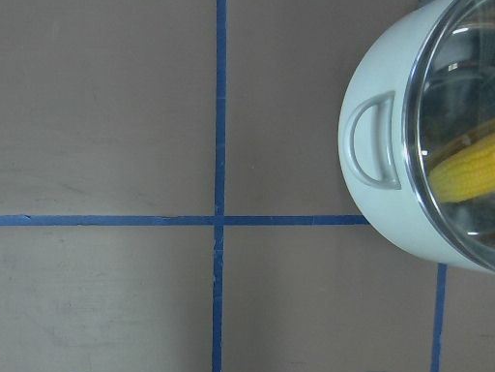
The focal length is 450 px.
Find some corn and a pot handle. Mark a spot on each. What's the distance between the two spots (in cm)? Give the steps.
Corn: pixel (463, 176), depth ≈ 37.6 cm
Pot handle: pixel (382, 101), depth ≈ 32.9 cm
Gap in the image plane ≈ 10.2 cm
Depth gap = 37.6 − 32.9 = 4.7 cm
Distance = √(gap in the image plane² + depth gap²) = √(10.2² + 4.7²) = 11.2 cm
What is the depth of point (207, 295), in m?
0.461
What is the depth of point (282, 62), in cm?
44.1
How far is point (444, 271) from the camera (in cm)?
47.4
